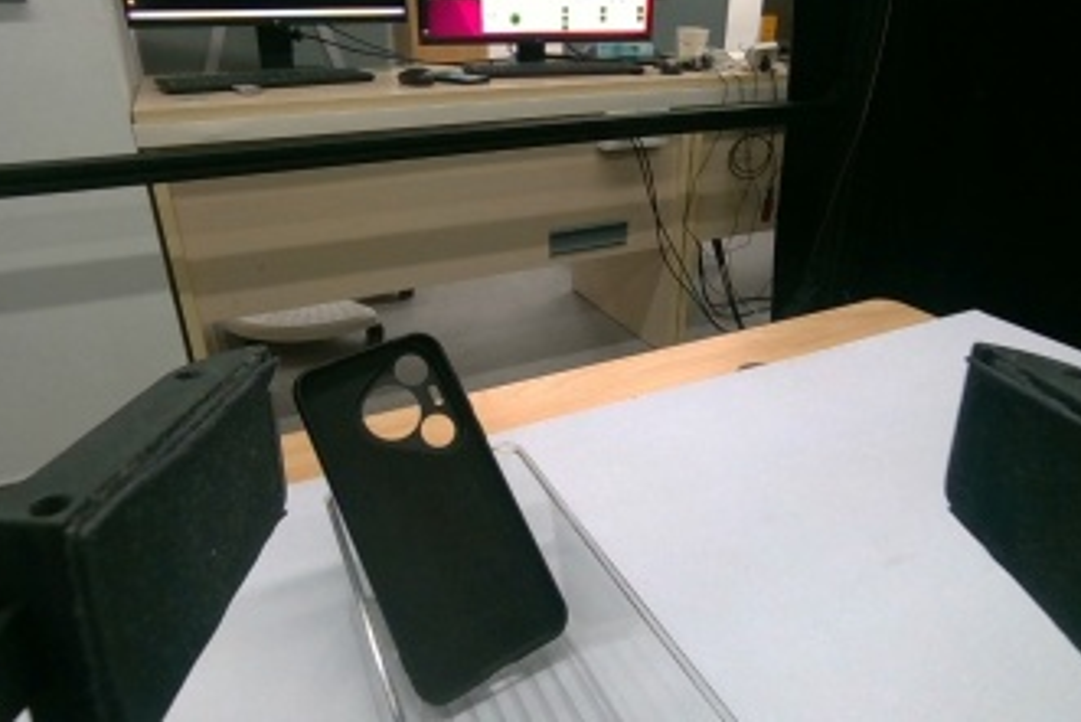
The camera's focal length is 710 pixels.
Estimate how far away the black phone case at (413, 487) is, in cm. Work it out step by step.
Real size ≈ 16.3 cm
Edges: (352, 358), (500, 668)
Size in pixels = sqrt((500 - 352)^2 + (668 - 358)^2) = 344 px
Depth = focal length * real size / size in pixels = 710 * 16.3 / 344 = 33.6 cm
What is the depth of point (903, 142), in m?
1.475
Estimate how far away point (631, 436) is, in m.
0.505
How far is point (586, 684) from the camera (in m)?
0.322
